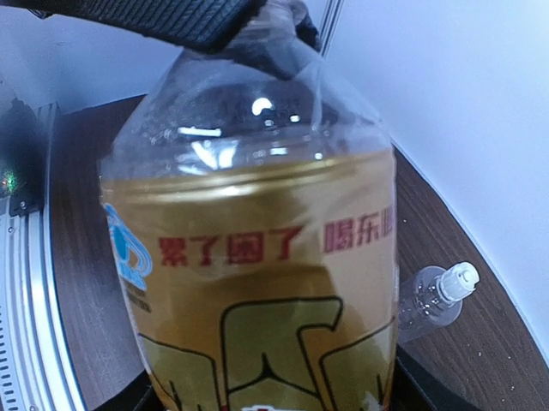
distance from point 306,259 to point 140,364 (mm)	344
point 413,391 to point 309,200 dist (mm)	61
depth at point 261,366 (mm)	48
